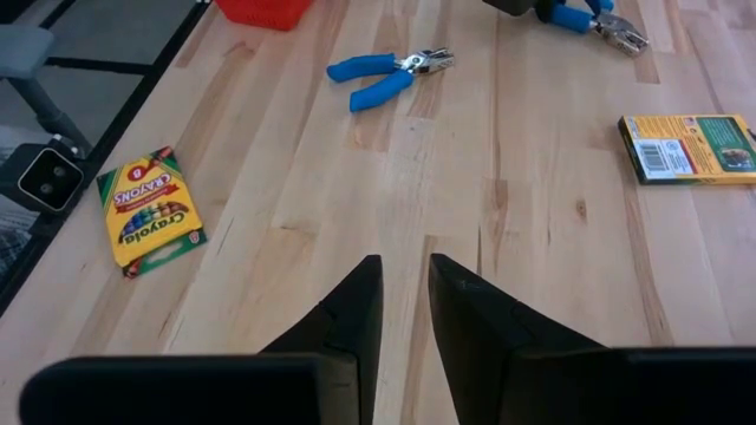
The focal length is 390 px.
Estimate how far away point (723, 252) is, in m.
0.30
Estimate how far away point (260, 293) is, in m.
0.30
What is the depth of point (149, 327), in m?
0.29
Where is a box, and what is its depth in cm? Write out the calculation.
Location: (154, 223)
Edges: (107, 229), (189, 196)
Span in pixels = sqrt((189 - 107)^2 + (229 - 196)^2) = 88 px
Actual span: about 7.2 cm
Distance from the camera = focal length * actual span / span in pixels = 390 * 7.2 / 88 = 31.9 cm
